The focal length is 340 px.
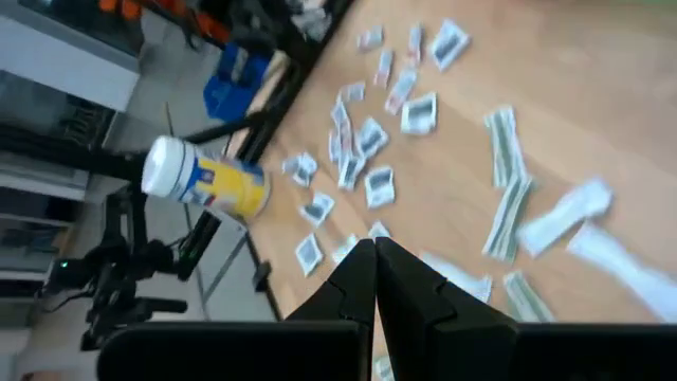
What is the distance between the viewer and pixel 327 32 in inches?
25.92

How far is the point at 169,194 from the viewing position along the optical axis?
600 millimetres

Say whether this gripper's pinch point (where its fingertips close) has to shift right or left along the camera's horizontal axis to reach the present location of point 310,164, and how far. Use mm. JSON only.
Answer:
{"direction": "left", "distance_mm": 62}

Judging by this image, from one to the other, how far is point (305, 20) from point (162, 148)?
0.361 metres

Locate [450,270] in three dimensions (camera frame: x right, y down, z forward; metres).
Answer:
(0.123, 0.085, 0.379)

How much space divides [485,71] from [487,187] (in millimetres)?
145

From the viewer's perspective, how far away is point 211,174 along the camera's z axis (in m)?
0.619

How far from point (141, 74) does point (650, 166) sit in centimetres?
628.8

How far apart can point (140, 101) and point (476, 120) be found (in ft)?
18.470

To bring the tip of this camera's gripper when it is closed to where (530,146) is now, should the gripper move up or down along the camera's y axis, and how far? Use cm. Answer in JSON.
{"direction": "up", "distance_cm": 6.7}

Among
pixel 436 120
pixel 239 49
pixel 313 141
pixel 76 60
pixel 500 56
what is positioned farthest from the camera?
pixel 76 60

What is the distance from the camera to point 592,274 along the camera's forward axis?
28.7 cm

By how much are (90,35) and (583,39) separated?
6.250 meters

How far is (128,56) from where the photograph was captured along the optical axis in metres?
5.107

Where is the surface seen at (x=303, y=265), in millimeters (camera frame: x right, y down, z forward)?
(-59, 118, 567)

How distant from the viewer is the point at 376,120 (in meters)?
0.523

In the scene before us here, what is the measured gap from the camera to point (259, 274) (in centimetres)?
64.0

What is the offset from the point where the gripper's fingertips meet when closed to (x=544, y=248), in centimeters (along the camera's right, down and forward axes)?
(18.1, 3.3, 20.8)

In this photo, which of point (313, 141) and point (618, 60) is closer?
point (618, 60)

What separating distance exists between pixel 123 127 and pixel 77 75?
881 millimetres

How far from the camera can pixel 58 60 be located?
15.436 ft

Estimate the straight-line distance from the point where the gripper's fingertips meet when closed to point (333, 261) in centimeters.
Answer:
41.7

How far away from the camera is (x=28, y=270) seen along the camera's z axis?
4.681m

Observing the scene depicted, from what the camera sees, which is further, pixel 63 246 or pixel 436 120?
pixel 63 246

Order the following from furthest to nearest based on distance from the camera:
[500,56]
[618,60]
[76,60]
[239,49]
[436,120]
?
[76,60], [239,49], [436,120], [500,56], [618,60]

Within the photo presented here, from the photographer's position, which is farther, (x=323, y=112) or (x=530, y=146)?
(x=323, y=112)

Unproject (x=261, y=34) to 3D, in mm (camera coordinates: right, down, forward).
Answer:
(-102, -210, 451)
